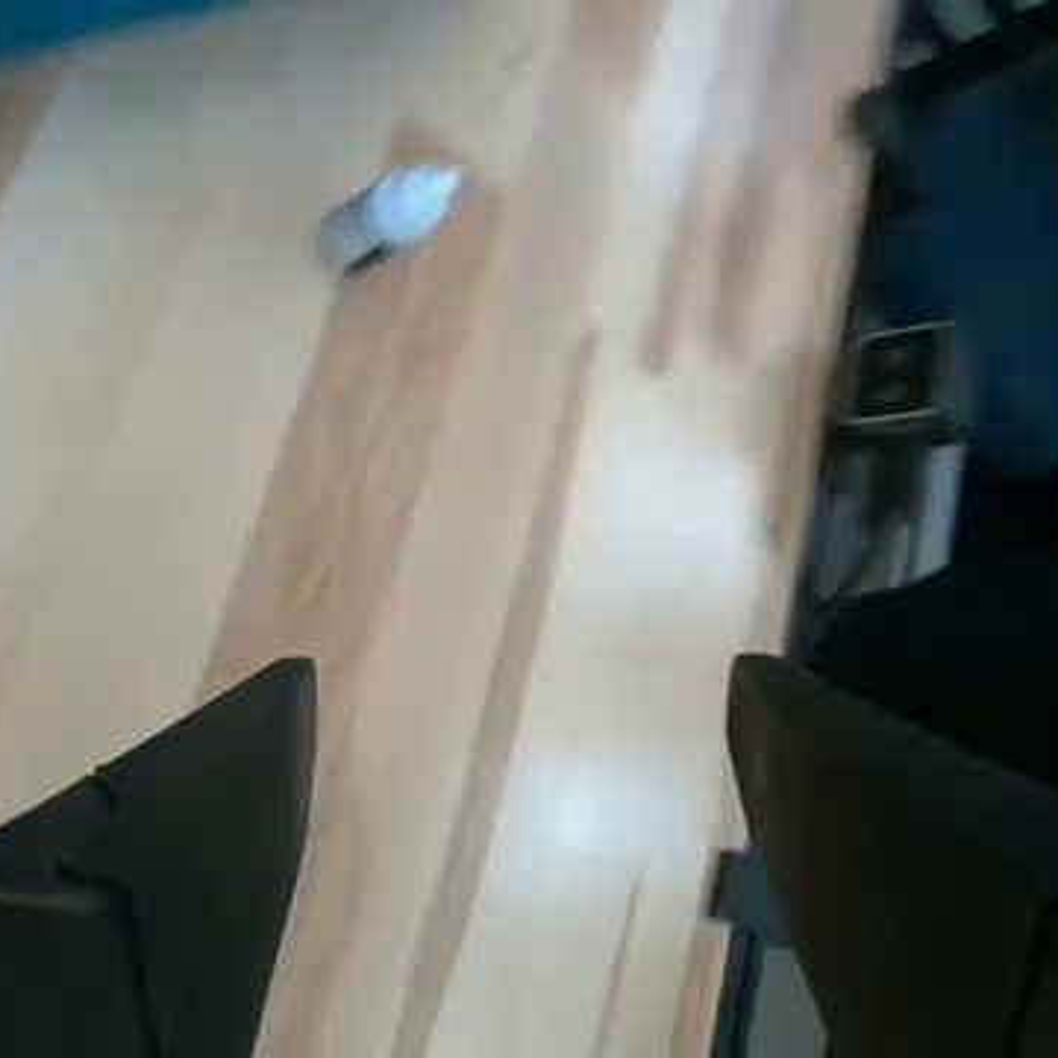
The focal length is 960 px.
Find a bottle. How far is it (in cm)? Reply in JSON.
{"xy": [383, 221], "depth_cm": 25.8}
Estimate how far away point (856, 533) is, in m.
0.406
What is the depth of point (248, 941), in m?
0.083
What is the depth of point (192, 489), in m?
0.250
